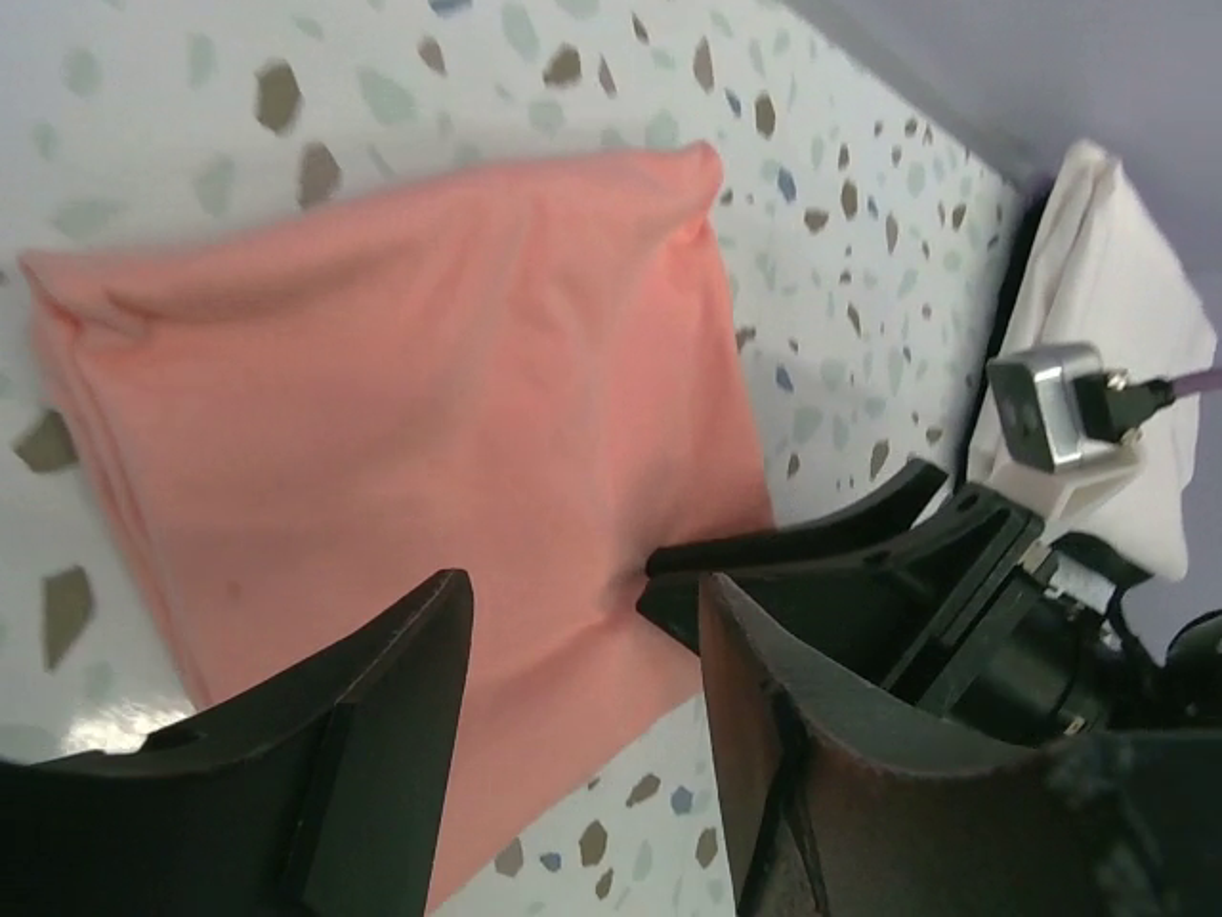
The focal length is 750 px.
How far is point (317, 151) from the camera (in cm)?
22.2
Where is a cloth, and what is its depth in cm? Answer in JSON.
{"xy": [472, 371], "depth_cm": 23.8}
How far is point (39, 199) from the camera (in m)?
0.182
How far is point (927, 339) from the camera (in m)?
0.435
